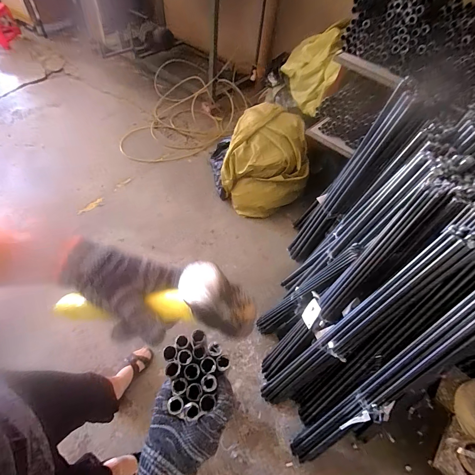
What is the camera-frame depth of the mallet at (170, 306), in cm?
29.1
